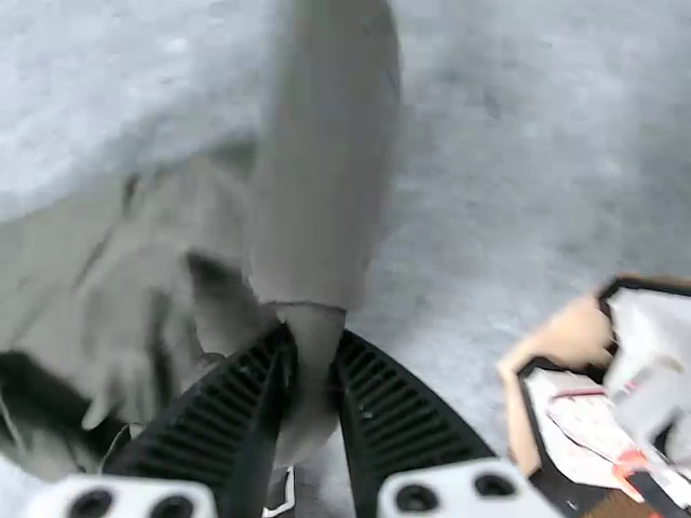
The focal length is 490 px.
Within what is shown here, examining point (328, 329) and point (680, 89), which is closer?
point (328, 329)

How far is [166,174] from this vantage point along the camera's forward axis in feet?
0.75

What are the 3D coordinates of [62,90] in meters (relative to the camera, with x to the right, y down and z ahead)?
(-0.121, -0.073, 0.220)

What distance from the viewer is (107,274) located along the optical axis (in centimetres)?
23.0

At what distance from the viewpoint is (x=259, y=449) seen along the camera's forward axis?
96mm

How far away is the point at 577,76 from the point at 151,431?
0.715 ft

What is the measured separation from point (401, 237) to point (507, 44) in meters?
0.10

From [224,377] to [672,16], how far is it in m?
0.23

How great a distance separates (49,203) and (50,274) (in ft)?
0.11

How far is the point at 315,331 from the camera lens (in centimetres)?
12.2

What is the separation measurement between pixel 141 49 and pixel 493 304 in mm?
202

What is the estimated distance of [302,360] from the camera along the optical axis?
12.1 centimetres

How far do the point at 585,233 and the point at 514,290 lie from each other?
0.138 feet

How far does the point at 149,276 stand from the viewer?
0.755 feet

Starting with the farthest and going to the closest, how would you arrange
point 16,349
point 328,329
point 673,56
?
point 16,349 > point 673,56 > point 328,329

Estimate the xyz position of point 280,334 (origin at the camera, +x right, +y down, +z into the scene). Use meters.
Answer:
(-0.014, 0.020, 0.124)

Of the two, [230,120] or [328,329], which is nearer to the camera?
[328,329]

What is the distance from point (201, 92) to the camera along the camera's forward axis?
8.61 inches

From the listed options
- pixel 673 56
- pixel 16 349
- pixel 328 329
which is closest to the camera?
pixel 328 329

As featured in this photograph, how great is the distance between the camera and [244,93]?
0.22m

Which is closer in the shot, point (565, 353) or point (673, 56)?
point (673, 56)

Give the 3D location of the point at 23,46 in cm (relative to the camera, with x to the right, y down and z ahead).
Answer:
(-13.6, -9.1, 21.5)

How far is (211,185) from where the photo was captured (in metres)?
0.22
